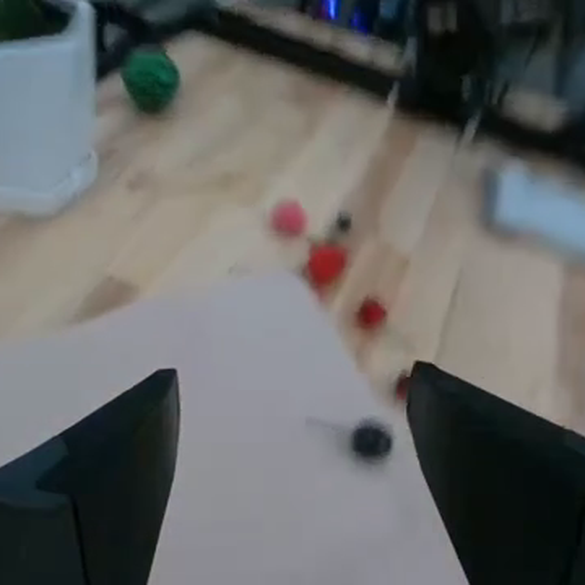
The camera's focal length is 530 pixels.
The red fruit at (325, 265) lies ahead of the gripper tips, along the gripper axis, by 32 centimetres.
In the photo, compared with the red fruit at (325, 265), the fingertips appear lower.
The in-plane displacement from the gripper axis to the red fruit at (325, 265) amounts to 6 centimetres to the right and 7 centimetres down.
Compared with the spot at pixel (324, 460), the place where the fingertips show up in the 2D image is higher.
